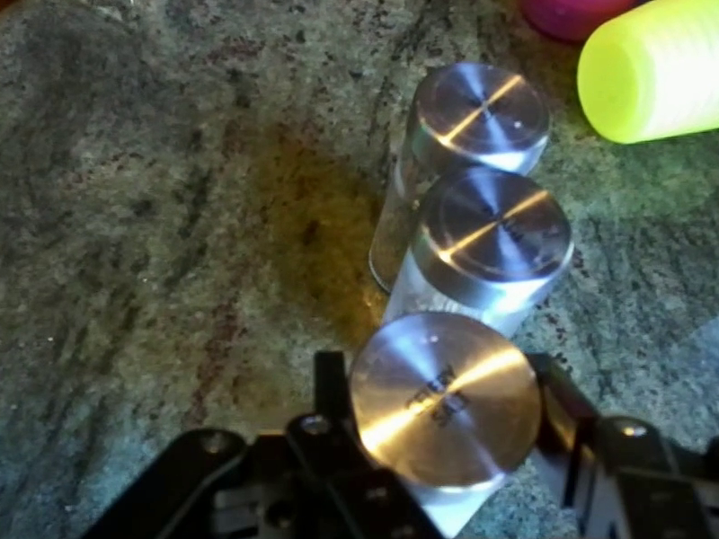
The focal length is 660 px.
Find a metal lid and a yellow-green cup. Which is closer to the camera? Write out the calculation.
Metal lid: pixel (478, 113), depth ≈ 20.7 cm
Yellow-green cup: pixel (697, 66), depth ≈ 29.3 cm
Depths: 20.7 < 29.3
Closer to the camera: metal lid
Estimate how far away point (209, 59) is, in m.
0.34
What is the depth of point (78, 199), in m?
0.29
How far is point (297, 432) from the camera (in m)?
0.12
